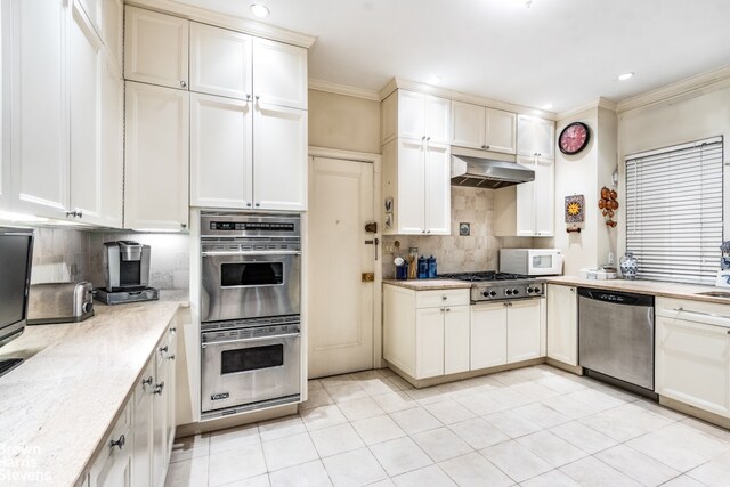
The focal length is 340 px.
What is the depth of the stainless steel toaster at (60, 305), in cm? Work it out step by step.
Edges: (28, 304), (93, 301)
Actual size ≈ 31.0 cm
Size in the image = √((93 − 28)² + (304 − 301)²) = 65 px
Depth = focal length × actual size / size in the image = 340 × 31.0 / 65 = 162.2 cm
